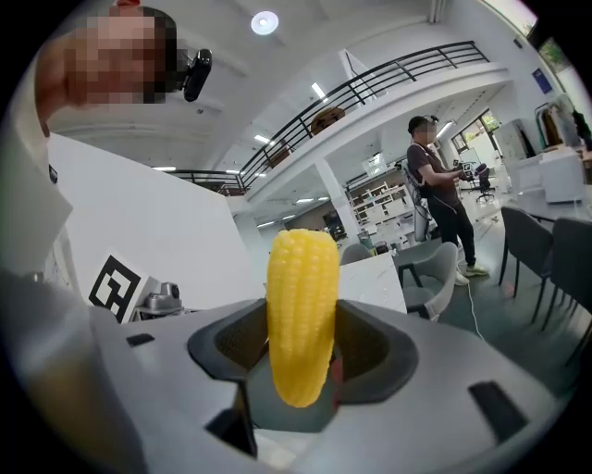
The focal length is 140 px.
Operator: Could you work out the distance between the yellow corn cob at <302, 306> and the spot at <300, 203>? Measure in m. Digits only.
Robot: 5.53
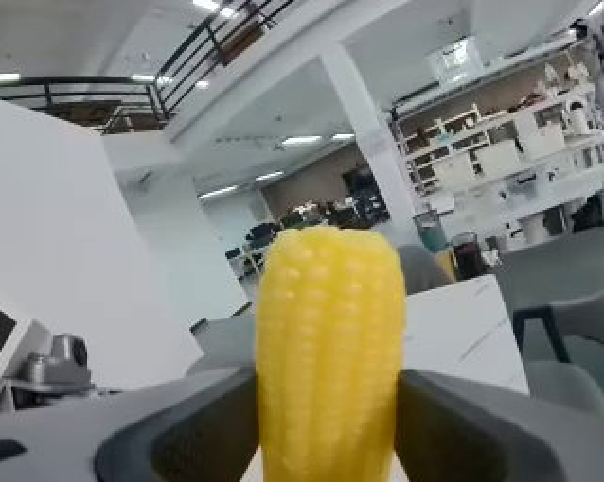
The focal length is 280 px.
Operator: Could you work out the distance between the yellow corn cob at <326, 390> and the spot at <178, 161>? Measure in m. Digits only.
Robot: 4.02
